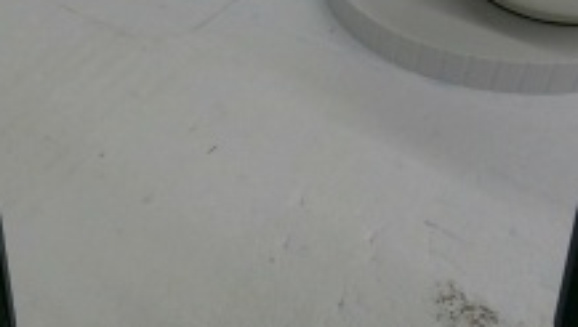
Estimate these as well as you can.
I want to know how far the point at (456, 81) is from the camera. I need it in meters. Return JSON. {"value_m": 0.246}
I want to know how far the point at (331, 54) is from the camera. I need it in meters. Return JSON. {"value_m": 0.262}
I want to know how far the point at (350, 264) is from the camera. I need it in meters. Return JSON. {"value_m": 0.190}
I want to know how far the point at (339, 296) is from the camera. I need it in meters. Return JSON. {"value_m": 0.183}
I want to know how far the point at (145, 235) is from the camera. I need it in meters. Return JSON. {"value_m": 0.199}
